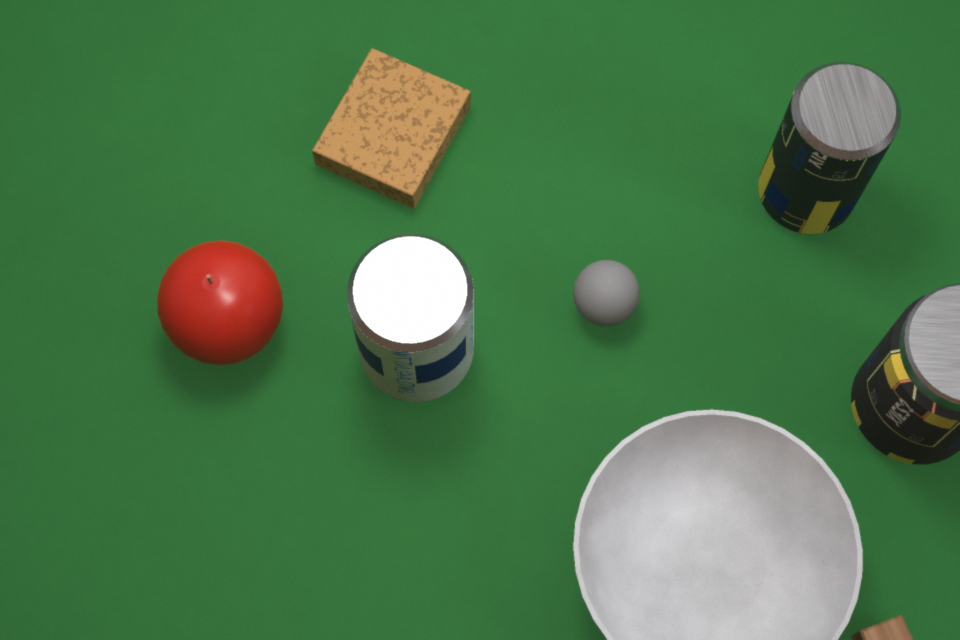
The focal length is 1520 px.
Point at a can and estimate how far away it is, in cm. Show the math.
Location: (828, 146)
Opposite edges: (780, 124), (874, 171)
Apparent size = sqrt((874 - 780)^2 + (171 - 124)^2) = 105 px
Actual size: about 6.4 cm
Distance from the camera = focal length * actual size / apparent size = 1520 * 6.4 / 105 = 92.6 cm
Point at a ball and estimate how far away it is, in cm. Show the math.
Location: (606, 293)
Opposite edges: (583, 269), (629, 316)
Apparent size = sqrt((629 - 583)^2 + (316 - 269)^2) = 66 px
Actual size: about 4.2 cm
Distance from the camera = focal length * actual size / apparent size = 1520 * 4.2 / 66 = 96.7 cm
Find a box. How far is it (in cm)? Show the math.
Location: (392, 128)
Opposite edges: (360, 184), (423, 70)
Apparent size = sqrt((423 - 360)^2 + (184 - 70)^2) = 130 px
Actual size: about 9.0 cm
Distance from the camera = focal length * actual size / apparent size = 1520 * 9.0 / 130 = 105.2 cm
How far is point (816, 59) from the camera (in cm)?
106.0
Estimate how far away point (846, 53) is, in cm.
106.1
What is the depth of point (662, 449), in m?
0.936
